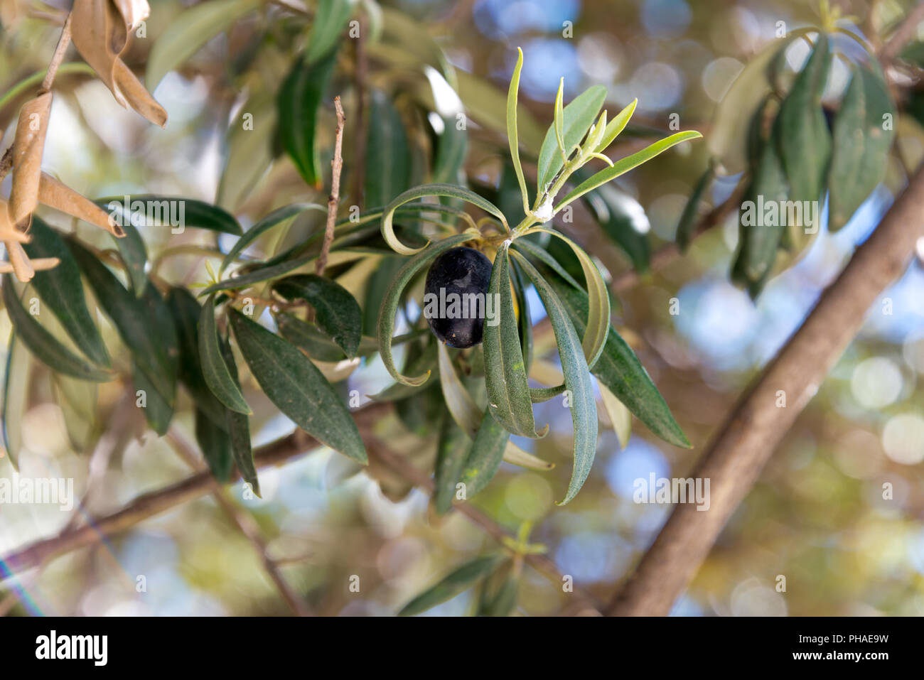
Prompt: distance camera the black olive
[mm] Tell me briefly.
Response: Somewhere near 243 mm.

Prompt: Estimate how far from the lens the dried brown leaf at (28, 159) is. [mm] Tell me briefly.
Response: Depth: 227 mm.

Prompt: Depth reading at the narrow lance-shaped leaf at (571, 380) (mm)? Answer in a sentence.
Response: It's 225 mm away.

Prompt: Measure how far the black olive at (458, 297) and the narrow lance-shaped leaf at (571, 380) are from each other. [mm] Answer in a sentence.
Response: I get 35 mm.

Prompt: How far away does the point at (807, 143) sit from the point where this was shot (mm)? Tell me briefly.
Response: About 353 mm.

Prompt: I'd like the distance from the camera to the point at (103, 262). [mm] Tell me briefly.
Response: About 335 mm.

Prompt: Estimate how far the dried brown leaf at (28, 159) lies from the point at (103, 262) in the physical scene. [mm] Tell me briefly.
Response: Straight line: 111 mm.

